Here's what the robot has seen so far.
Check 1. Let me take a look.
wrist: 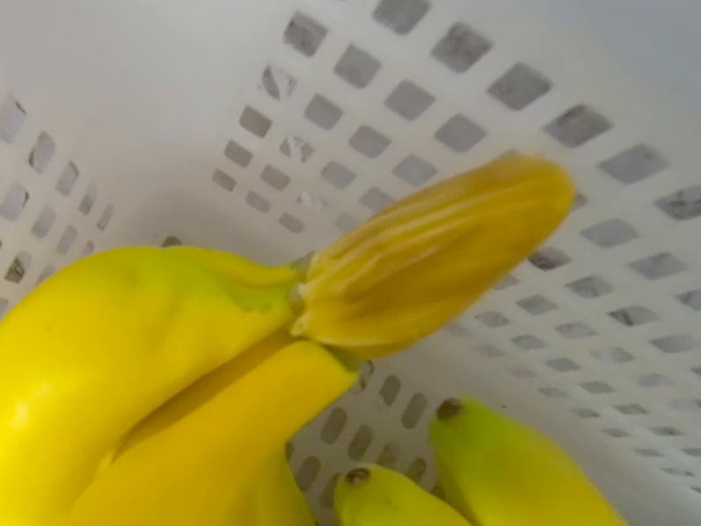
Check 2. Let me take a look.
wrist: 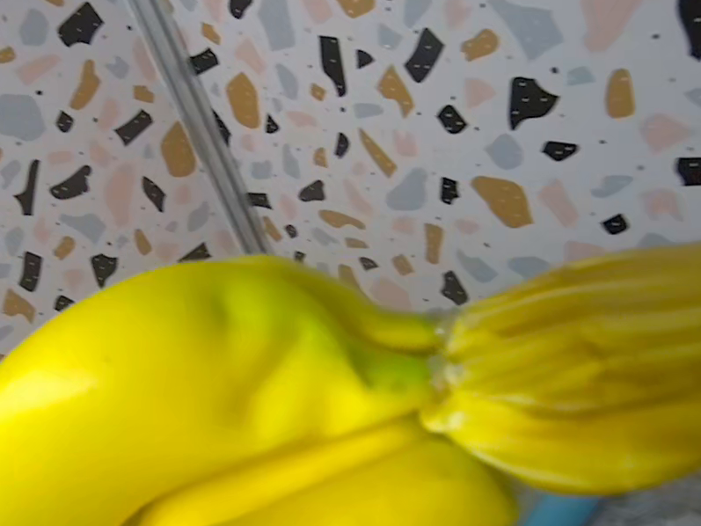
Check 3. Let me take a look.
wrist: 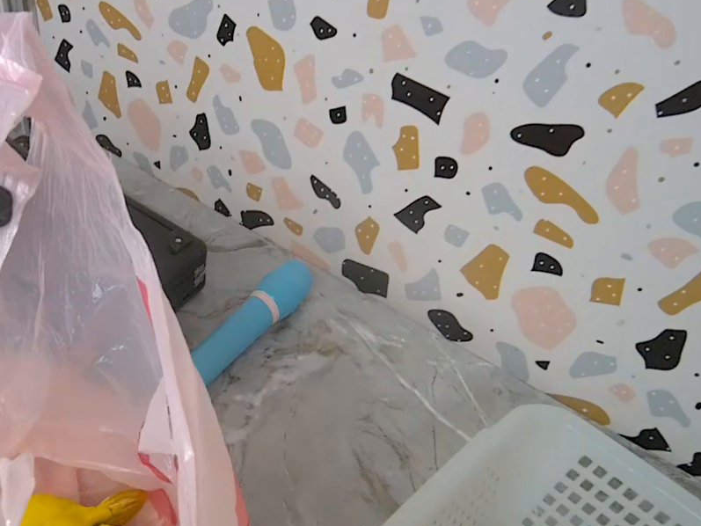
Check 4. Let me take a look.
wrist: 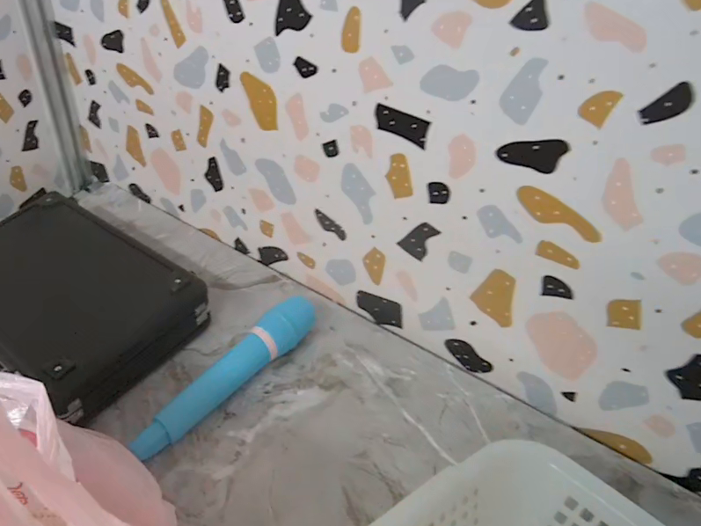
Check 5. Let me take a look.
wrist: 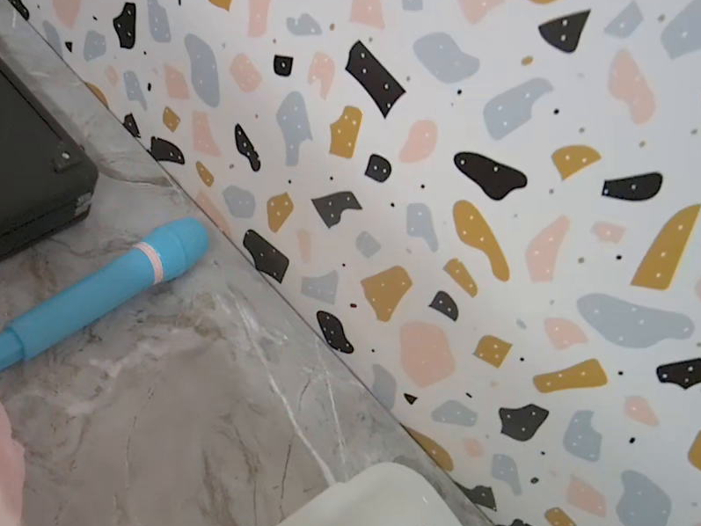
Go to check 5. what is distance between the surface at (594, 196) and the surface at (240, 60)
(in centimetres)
28.9
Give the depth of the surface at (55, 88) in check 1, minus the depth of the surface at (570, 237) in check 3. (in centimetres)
-49.8
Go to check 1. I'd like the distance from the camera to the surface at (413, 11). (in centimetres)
10.3
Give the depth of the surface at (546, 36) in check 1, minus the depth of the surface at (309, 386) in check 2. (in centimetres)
2.3
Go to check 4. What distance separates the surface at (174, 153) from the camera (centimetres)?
75.6
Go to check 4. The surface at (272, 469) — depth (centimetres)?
51.3
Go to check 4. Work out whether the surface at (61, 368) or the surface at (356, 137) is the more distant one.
surface at (356, 137)
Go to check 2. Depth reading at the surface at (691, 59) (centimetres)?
50.2
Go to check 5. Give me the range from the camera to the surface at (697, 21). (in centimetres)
41.2
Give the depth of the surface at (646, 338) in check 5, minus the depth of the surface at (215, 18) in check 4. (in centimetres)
-14.1
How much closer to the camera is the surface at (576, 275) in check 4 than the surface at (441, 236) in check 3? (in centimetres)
9.2
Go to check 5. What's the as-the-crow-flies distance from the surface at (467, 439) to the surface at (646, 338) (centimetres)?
16.5
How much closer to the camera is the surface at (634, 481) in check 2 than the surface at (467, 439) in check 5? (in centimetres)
50.2
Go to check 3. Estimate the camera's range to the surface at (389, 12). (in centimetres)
56.9
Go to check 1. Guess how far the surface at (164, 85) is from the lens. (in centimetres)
11.3
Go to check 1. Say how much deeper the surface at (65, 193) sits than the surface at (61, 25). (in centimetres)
2.9
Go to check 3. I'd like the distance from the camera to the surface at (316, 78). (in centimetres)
62.2
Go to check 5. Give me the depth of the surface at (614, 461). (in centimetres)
52.4
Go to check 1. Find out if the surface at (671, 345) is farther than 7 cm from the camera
Yes
